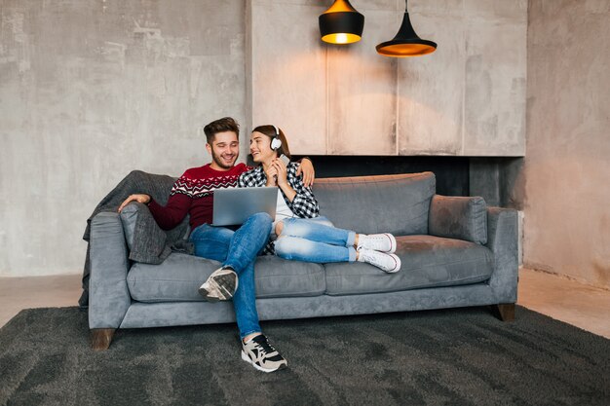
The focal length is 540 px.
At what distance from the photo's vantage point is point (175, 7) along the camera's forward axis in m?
4.58

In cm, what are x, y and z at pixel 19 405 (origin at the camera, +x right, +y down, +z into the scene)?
(-92, 65, 173)

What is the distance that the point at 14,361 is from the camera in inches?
85.0

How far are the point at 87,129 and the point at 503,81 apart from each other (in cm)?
352

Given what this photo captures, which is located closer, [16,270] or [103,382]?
[103,382]

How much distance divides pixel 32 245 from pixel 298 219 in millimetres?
2809

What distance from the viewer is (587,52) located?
388 centimetres

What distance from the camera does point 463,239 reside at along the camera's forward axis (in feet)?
9.71

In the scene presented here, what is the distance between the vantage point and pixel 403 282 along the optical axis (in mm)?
2670

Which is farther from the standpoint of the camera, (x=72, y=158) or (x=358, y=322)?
(x=72, y=158)

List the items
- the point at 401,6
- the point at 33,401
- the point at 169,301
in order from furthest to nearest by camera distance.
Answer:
the point at 401,6
the point at 169,301
the point at 33,401

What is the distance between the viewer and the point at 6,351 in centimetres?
229

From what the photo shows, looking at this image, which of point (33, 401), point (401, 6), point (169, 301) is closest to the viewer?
point (33, 401)

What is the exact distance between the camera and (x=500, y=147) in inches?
181

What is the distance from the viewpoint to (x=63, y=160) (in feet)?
14.6

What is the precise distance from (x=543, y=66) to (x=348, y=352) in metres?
3.25

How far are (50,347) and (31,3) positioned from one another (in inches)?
125

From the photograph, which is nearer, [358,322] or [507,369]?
[507,369]

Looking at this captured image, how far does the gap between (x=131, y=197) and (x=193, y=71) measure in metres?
2.34

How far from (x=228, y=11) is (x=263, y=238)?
9.60ft

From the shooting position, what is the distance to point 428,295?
2.74 metres

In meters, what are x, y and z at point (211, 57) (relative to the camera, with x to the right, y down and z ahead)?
(-0.80, -1.25, 4.64)

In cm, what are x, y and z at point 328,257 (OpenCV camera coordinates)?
(11, 26, 259)
